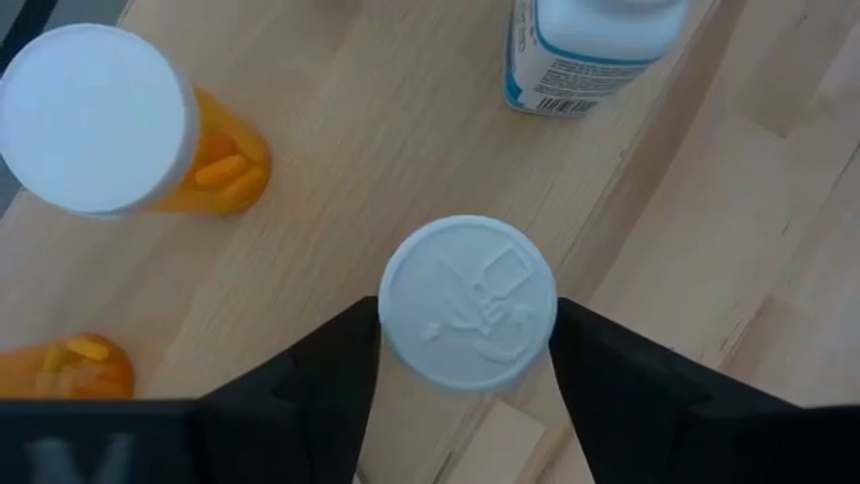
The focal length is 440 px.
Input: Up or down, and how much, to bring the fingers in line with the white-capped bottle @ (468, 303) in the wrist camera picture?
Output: Up 1.5 centimetres.
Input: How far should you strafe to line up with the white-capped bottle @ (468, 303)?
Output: Left 0.3 centimetres.
